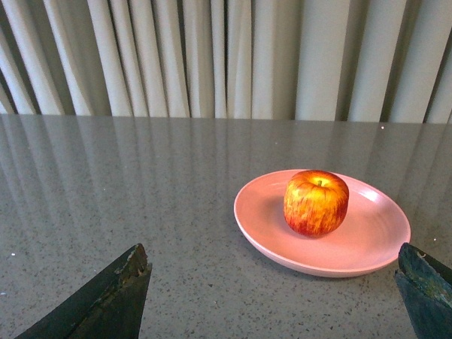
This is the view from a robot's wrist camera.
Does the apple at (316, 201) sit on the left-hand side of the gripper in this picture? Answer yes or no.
No
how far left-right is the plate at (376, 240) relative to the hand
142 mm to the right, approximately.
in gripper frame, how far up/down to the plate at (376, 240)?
It's 150 mm down in the gripper's frame.
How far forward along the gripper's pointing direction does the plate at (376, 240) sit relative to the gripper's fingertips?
177 mm more.
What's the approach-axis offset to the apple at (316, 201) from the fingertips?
172 mm forward.
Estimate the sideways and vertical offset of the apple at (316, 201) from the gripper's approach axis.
It's 67 mm to the right and 94 mm down.
